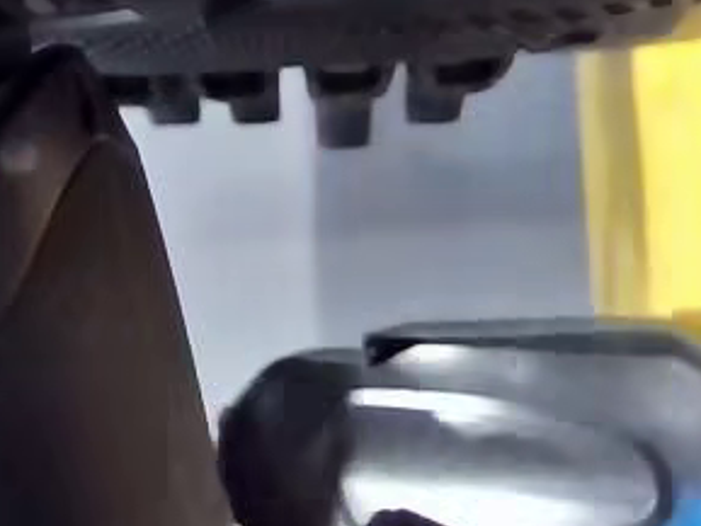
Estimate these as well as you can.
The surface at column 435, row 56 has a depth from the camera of 3.3 in.
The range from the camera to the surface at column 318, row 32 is 3.0 in.
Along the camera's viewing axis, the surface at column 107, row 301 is 2.8 in out.
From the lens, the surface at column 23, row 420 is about 2.3 in away.
